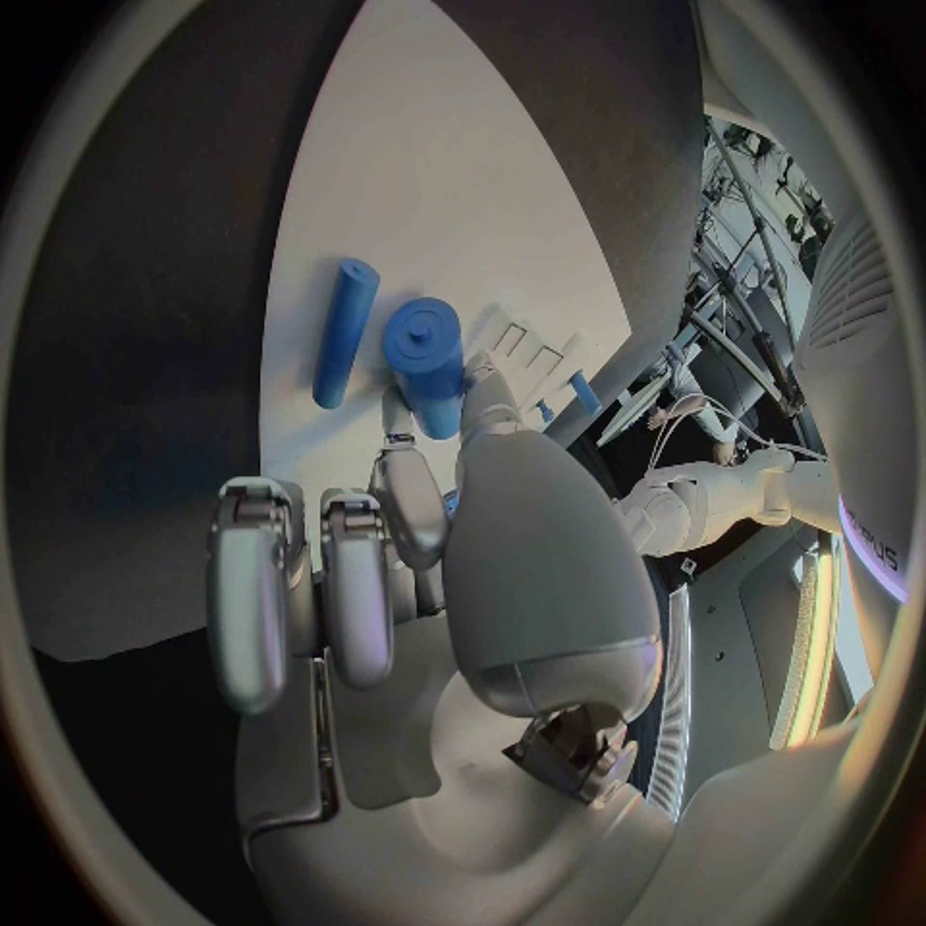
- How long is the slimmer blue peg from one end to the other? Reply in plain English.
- Around 51 millimetres, longest side.
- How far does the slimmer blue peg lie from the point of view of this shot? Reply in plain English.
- 81 millimetres.
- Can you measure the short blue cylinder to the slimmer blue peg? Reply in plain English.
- ~30 millimetres
